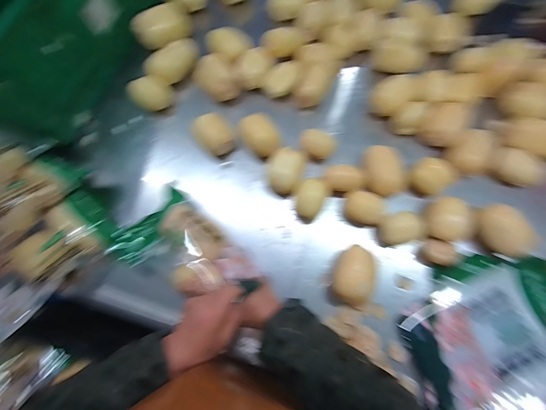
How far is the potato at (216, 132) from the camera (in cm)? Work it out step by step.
Edges: (197, 117), (231, 151)
Actual span ≈ 11.3 cm
Span in pixels = √((231 − 197)² + (151 − 117)²) = 48 px
Focal length ≈ 240 px
Depth = focal length × actual span / span in pixels = 240 × 11.3 / 48 = 56.5 cm
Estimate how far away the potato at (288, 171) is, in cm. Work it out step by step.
Edges: (286, 146), (286, 195)
Actual span ≈ 10.7 cm
Span in pixels = 195 − 146 = 49 px
Depth = focal length × actual span / span in pixels = 240 × 10.7 / 49 = 52.4 cm
